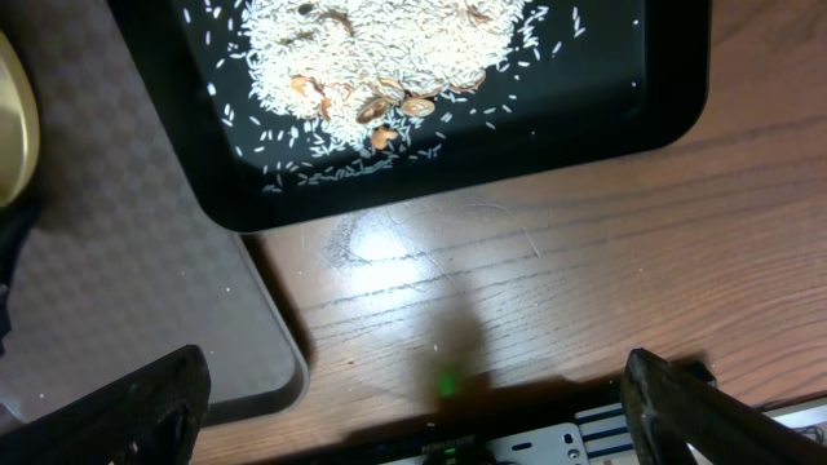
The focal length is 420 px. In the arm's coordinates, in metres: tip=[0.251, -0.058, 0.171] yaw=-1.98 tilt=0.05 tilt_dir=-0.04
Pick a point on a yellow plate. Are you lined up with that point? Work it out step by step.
Yellow plate: at (21, 92)
Where the gripper would land: (416, 190)
Offset right in the picture ≈ -0.230 m
Offset up in the picture ≈ 0.051 m
Picture right, in the arm's axes = (cos(yaw), sin(yaw)) = (cos(-1.98), sin(-1.98)) = (-0.398, -0.917)
Picture up, in the arm's axes = (-sin(yaw), cos(yaw)) = (0.917, -0.398)
Move = offset right * picture right + offset up * picture up = -0.230 * (-0.398, -0.917) + 0.051 * (0.917, -0.398) = (0.138, 0.191) m
Target = tip + move = (0.251, -0.058) + (0.138, 0.191) = (0.389, 0.133) m
Length of the move = sqrt(0.138^2 + 0.191^2) = 0.236 m
Lined up (within 0.02 m)? 0.236 >= 0.02, so no
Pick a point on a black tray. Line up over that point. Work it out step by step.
Black tray: at (610, 101)
Where the gripper would land: (416, 190)
Offset right in the picture ≈ 0.111 m
Offset up in the picture ≈ 0.047 m
Picture right, in the arm's axes = (cos(yaw), sin(yaw)) = (cos(-1.98), sin(-1.98)) = (-0.398, -0.917)
Picture up, in the arm's axes = (-sin(yaw), cos(yaw)) = (0.917, -0.398)
Move = offset right * picture right + offset up * picture up = 0.111 * (-0.398, -0.917) + 0.047 * (0.917, -0.398) = (-0.001, -0.120) m
Target = tip + move = (0.251, -0.058) + (-0.001, -0.120) = (0.250, -0.178) m
Length of the move = sqrt((-0.001)^2 + (-0.120)^2) = 0.120 m
Already lined up (within 0.02 m)? 0.120 >= 0.02, so no
